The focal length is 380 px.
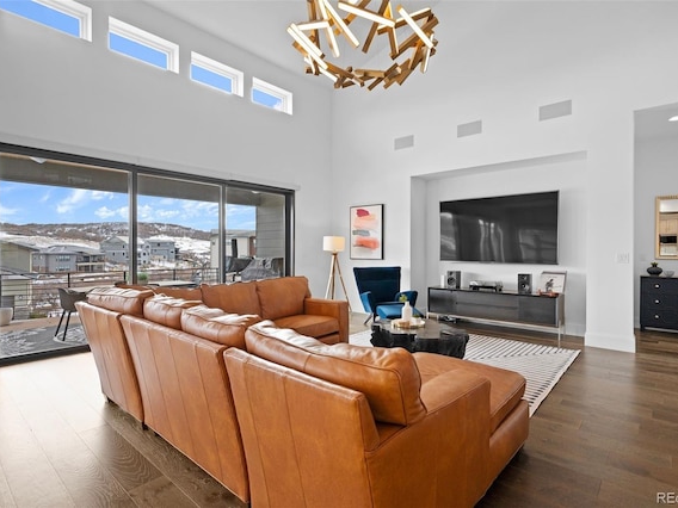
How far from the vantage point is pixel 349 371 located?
3.98 feet

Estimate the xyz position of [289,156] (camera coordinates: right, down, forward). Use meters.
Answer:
(-0.88, -1.75, 6.83)

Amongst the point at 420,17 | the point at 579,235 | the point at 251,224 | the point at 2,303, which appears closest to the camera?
the point at 420,17

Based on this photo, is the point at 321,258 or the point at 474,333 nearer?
the point at 474,333

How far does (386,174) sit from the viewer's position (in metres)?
6.69

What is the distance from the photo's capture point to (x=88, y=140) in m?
4.57

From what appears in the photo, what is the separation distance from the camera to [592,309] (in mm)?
4596

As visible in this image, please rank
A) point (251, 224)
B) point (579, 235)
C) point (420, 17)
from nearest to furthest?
1. point (420, 17)
2. point (579, 235)
3. point (251, 224)

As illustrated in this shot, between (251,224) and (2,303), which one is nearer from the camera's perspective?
(2,303)

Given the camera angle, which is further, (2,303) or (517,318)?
(517,318)

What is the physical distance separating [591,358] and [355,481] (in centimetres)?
404

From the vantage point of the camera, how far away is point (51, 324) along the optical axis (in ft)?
14.9

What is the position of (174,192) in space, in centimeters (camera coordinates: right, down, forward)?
(-236, -88, 552)

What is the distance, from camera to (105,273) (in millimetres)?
4858

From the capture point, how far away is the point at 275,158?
6.61 meters

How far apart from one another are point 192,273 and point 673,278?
682 centimetres

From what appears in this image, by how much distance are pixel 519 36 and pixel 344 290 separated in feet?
15.5

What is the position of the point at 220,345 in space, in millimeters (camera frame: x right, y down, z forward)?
(-518, 400, 1674)

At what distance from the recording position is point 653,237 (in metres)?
5.57

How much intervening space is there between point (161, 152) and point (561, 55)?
5452 mm

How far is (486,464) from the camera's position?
5.47 feet

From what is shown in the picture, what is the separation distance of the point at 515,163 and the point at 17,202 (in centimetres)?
619

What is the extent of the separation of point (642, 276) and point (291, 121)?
242 inches
